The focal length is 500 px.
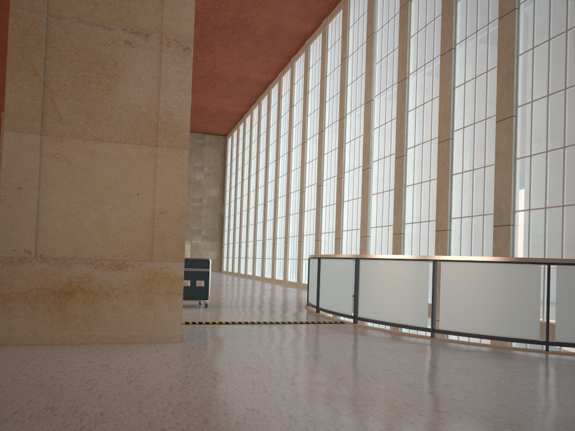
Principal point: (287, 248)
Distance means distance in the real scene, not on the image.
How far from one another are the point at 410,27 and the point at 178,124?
671 inches

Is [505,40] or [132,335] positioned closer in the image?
[132,335]

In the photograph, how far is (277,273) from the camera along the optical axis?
133 ft

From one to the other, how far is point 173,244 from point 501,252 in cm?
1153

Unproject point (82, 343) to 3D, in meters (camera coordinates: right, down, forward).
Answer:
(-3.50, 1.62, 8.47)

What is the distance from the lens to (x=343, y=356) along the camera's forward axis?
8248mm

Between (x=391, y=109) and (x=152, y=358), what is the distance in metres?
19.4

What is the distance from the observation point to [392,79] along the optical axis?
23.7 metres

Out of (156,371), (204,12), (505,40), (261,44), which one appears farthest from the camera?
(261,44)

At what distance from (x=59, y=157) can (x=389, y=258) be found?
718 cm

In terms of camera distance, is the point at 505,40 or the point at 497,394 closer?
the point at 497,394

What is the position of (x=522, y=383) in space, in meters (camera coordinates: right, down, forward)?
(3.19, 1.83, 6.75)

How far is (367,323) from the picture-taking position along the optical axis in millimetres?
25095

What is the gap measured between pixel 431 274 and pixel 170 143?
1393 cm

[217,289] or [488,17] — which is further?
[217,289]

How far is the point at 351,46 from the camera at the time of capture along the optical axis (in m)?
28.5

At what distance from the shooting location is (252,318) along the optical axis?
13.1 meters

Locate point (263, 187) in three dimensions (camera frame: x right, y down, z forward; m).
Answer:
(-2.26, -5.59, 45.98)

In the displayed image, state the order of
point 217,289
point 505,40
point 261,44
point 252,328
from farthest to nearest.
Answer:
point 261,44
point 217,289
point 505,40
point 252,328

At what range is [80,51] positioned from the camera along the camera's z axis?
859cm

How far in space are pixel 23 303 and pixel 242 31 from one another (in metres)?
30.7

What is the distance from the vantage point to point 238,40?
3580 centimetres

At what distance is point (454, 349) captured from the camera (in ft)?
30.4
